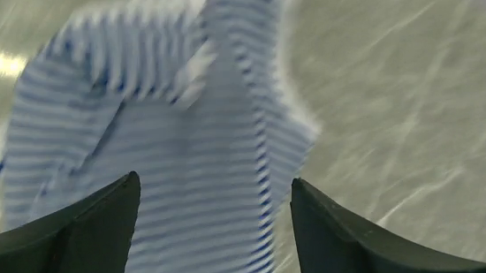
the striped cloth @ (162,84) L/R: left
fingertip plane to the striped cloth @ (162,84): 11.1 cm
